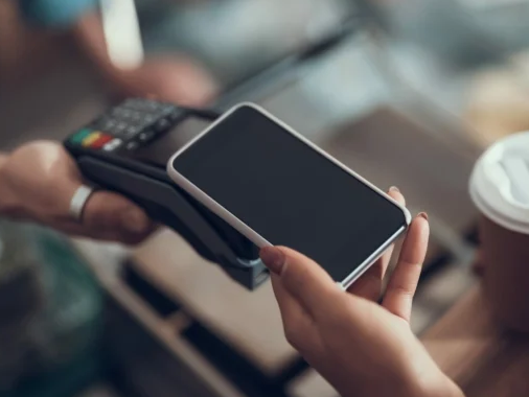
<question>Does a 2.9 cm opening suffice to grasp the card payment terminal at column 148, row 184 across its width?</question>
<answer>no</answer>
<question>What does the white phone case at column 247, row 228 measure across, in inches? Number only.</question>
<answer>2.6</answer>
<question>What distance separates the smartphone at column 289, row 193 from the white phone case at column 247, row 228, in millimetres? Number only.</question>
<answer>34</answer>
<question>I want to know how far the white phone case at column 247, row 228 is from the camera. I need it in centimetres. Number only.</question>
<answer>69.2</answer>
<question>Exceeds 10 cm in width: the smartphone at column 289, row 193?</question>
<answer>no</answer>
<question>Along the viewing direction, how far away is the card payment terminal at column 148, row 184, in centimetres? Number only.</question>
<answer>74.9</answer>
